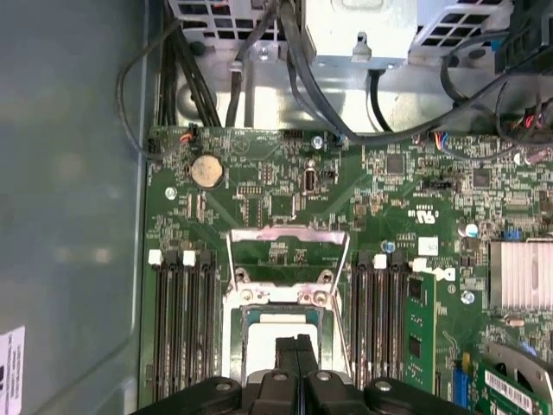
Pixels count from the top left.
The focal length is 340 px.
- How far from the camera would you say the surface at (x=475, y=248) is?
A. 83 millimetres B. 219 millimetres C. 135 millimetres D. 357 millimetres
- B. 219 millimetres
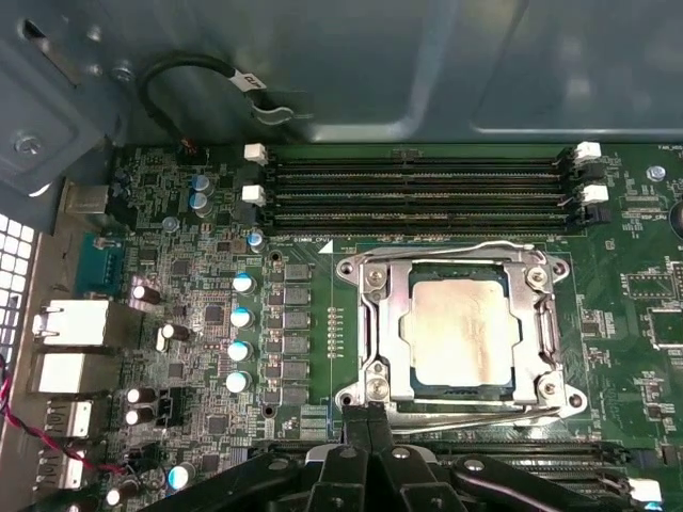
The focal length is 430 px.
- How far from the camera would you say the surface at (x=211, y=64) is?
A. 319 millimetres B. 153 millimetres
- B. 153 millimetres
